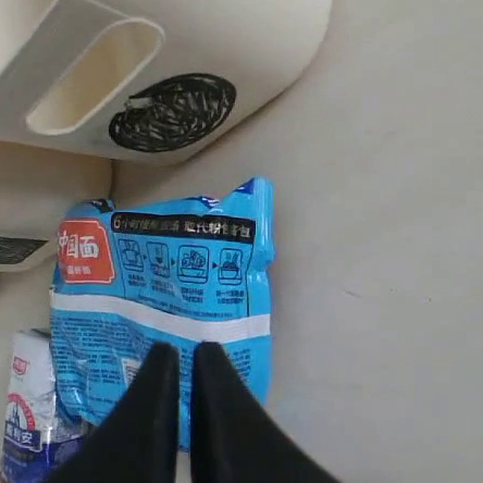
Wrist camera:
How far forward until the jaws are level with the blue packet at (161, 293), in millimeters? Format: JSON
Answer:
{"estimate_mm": 140}
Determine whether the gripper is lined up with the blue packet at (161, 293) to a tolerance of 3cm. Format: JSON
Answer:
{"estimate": false}
